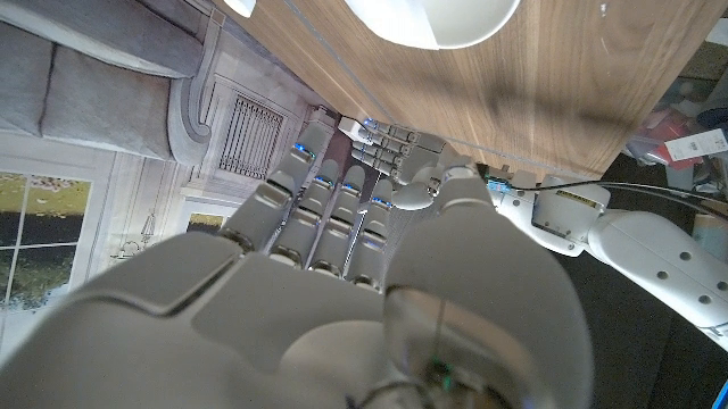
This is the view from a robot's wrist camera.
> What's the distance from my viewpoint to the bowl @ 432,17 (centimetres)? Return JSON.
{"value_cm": 21.4}
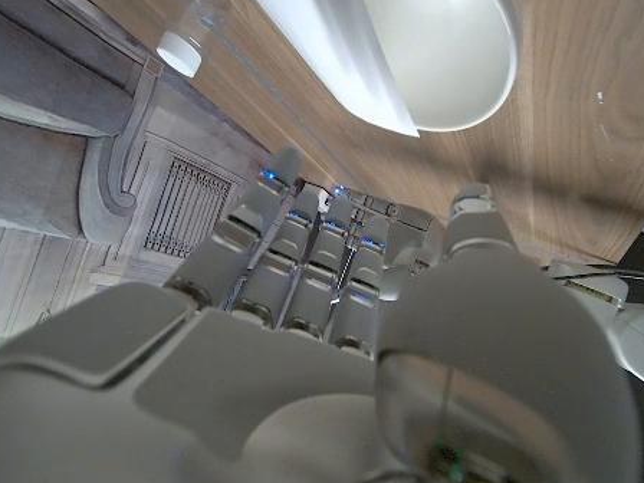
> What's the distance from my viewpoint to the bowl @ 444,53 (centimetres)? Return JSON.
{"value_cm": 20.7}
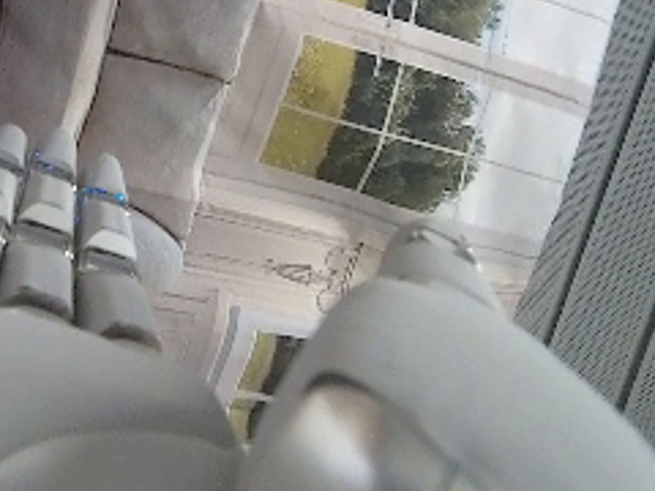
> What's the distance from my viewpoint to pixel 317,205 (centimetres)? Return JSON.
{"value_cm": 77.7}
